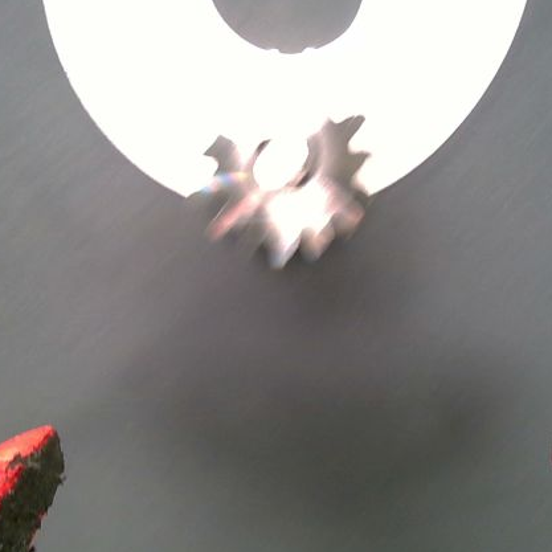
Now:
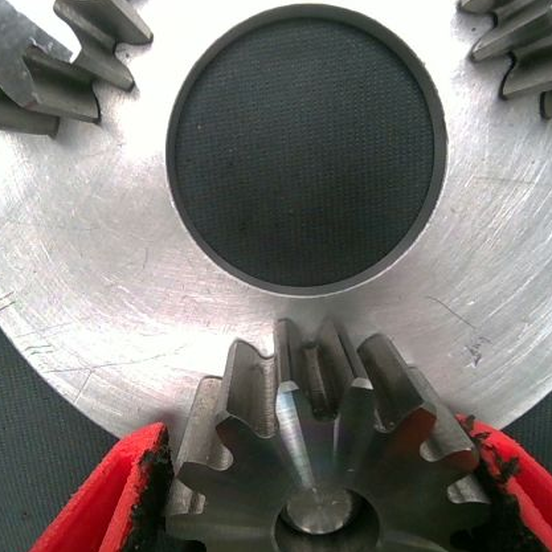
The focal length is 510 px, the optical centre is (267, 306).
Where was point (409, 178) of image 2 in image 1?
out of view
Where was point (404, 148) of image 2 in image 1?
out of view
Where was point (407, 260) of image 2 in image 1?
[346, 39]
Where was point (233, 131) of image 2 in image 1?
out of view
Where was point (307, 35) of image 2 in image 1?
out of view
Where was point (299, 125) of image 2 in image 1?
out of view
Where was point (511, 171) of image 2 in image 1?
out of view
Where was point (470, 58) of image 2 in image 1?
out of view
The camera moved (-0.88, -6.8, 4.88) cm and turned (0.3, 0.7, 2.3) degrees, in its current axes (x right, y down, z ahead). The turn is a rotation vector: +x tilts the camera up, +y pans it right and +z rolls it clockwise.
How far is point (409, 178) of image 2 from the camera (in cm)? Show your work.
Match in image 1: out of view, so can't triangulate
Depth by eye ~ 9.6 cm
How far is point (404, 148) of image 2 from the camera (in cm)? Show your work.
Match in image 1: out of view, so can't triangulate
Depth by eye ~ 9.5 cm
